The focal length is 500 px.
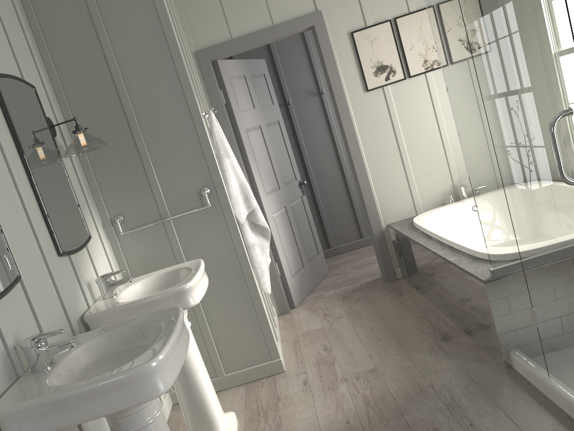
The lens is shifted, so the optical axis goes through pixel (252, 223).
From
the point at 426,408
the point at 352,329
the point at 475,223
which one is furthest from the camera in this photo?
the point at 475,223

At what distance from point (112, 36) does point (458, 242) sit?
2.31 m

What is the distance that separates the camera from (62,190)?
2470 mm

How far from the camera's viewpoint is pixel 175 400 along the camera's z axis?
10.3ft

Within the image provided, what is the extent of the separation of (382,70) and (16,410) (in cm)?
338

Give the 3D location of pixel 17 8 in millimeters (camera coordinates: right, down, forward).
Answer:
(-1252, -1148, 2647)

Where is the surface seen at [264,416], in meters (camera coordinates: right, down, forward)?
(0.06, 1.04, 2.67)

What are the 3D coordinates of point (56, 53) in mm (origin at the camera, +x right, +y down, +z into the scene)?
(-1110, -967, 2817)

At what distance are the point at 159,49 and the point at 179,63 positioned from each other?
5.3 inches

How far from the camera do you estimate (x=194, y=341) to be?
2.53 m

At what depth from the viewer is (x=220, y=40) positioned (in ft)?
12.4

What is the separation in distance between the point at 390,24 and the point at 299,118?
5.15ft

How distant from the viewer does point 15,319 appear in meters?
1.76

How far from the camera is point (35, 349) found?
1.66 m

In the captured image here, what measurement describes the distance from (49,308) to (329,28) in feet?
9.52

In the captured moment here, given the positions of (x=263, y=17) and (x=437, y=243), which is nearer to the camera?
(x=437, y=243)

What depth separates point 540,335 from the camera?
2062mm

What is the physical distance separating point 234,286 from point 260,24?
2042mm

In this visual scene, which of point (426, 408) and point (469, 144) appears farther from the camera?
point (426, 408)

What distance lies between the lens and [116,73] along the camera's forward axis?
2821 mm

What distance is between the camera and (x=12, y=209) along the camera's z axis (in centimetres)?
197

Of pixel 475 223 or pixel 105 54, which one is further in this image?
pixel 475 223

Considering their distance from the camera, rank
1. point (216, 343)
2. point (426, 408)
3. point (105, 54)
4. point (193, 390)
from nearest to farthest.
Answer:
1. point (426, 408)
2. point (193, 390)
3. point (105, 54)
4. point (216, 343)
